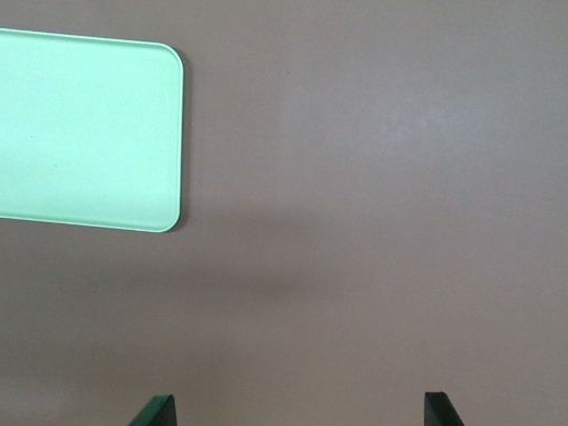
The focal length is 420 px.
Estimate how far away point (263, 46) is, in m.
0.58
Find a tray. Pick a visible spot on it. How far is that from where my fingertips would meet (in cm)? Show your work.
Where the fingertips would meet: at (300, 399), depth: about 16.4 cm
Tray: at (80, 113), depth: about 60.3 cm
Ahead = object depth - fingertip depth = 60.3 - 16.4 = 43.9 cm
Right of the fingertips: about -34.8 cm
Down from the fingertips: about -25.0 cm
Total distance = sqrt(ahead^2 + right^2 + down^2) = sqrt(43.9^2 + (-34.8)^2 + (-25.0)^2) = 61.3 cm
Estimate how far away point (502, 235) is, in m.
0.61
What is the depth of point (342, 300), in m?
0.64
